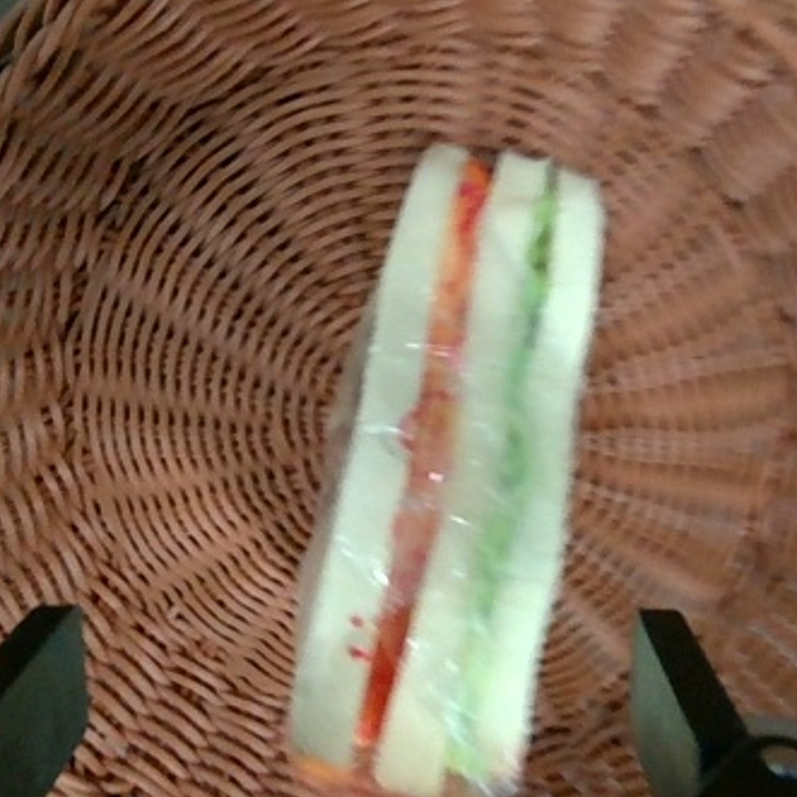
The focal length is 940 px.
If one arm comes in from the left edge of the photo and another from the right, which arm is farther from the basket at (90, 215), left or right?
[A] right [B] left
A

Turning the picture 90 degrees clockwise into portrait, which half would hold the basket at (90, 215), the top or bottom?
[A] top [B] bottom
A

